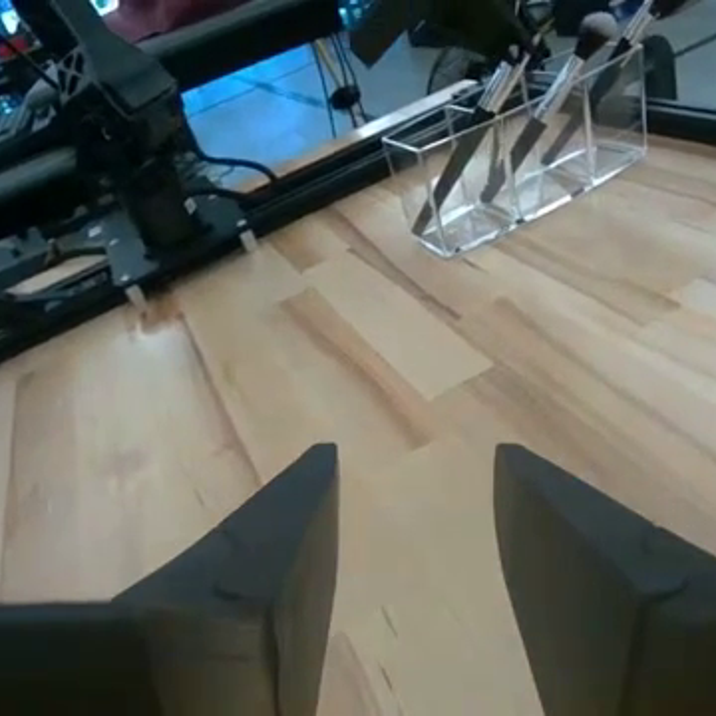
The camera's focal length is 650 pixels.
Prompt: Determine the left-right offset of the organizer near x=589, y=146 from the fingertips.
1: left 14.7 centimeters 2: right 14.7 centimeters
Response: 2

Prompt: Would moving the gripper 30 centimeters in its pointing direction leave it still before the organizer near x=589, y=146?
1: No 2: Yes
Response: 2

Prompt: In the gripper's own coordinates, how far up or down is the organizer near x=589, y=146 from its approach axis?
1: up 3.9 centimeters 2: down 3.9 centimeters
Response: 1

